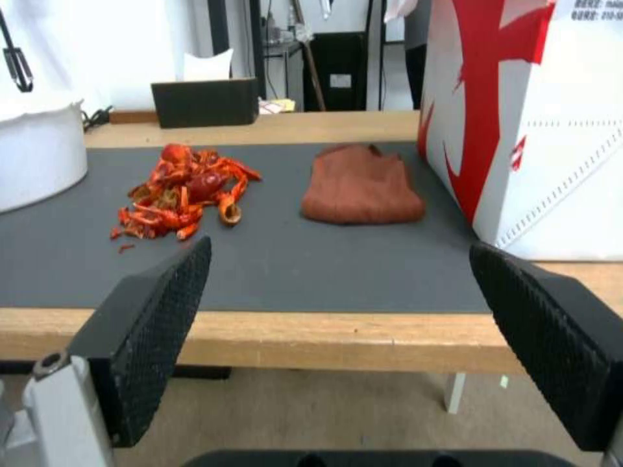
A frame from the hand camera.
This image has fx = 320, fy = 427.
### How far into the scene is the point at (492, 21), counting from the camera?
The depth is 31.9 centimeters.

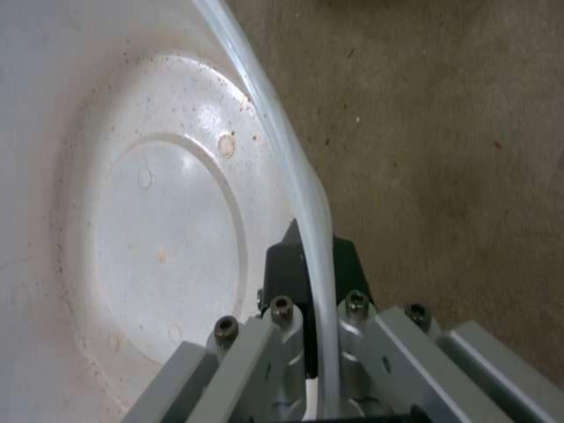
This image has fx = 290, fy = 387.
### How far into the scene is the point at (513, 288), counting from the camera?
The depth is 59.4 centimeters.

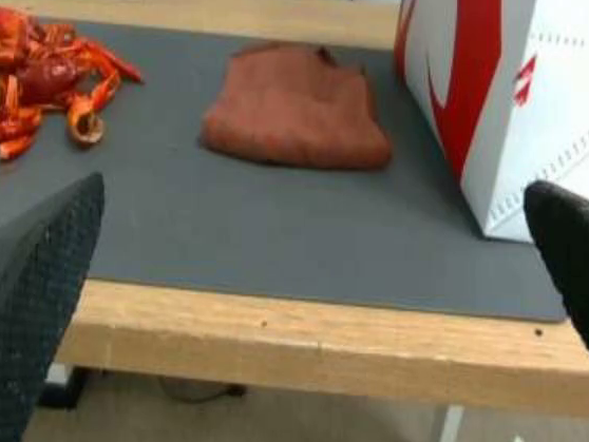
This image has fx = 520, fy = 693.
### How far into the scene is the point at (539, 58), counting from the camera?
The depth is 33.7 centimeters.

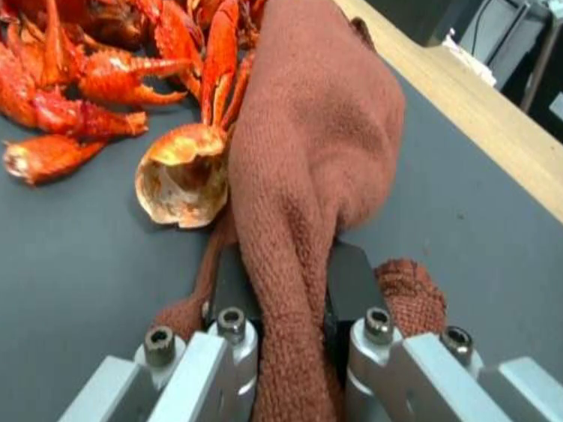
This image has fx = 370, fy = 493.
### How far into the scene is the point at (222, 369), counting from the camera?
The depth is 7.7 centimeters.

